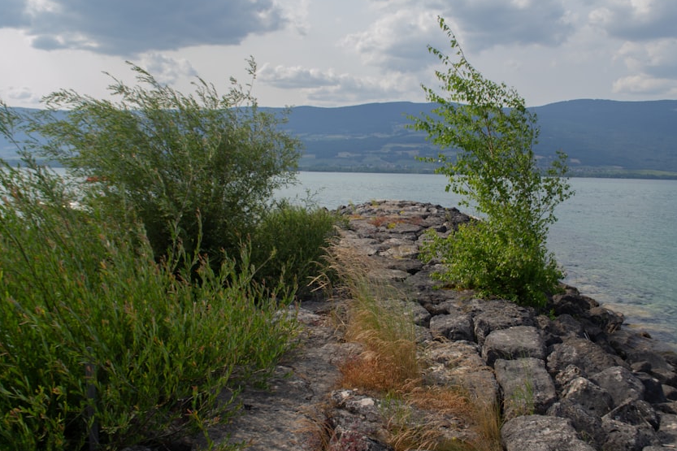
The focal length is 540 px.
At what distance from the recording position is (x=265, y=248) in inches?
342

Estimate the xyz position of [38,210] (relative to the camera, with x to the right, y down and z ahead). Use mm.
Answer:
(-2257, -110, 4168)

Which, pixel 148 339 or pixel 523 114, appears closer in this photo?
pixel 148 339

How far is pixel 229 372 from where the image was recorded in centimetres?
389

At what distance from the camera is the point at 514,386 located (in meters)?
5.00

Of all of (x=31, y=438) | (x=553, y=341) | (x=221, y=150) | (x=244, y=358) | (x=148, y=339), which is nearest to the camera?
(x=31, y=438)

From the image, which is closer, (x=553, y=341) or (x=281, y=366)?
(x=281, y=366)

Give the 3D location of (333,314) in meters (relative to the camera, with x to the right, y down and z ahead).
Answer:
(-0.06, 1.18, 7.24)

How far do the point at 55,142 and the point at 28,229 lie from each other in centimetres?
417

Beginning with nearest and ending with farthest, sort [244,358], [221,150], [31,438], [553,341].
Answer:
[31,438], [244,358], [553,341], [221,150]

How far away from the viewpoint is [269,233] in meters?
9.02

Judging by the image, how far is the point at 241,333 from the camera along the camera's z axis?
480 cm

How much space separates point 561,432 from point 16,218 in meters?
4.47

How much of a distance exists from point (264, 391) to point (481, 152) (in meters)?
5.04

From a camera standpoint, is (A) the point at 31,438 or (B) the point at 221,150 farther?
(B) the point at 221,150

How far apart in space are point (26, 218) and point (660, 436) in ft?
17.8

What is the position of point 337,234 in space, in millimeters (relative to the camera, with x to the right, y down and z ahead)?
(-11, 181, 10947)

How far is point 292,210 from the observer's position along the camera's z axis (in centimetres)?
1052

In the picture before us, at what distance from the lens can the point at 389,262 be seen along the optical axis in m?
10.5

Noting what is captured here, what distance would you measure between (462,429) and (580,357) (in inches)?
93.9

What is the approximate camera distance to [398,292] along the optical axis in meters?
7.25

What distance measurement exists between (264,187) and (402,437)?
541 centimetres

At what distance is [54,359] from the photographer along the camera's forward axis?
3.42 meters
